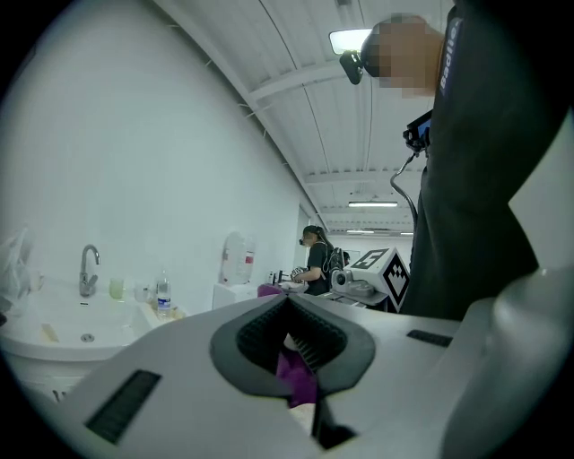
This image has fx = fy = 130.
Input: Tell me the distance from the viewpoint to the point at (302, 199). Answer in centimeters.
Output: I'd estimate 339.2 centimeters.
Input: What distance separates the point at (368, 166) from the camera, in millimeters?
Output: I'd estimate 2292 millimeters.
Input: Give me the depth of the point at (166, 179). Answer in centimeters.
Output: I'd say 69.6 centimeters.
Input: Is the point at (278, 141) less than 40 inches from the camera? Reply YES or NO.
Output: NO
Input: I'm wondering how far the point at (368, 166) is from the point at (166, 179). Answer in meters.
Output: Just about 3.015 meters.
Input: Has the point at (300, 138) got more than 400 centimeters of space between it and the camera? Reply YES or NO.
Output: NO
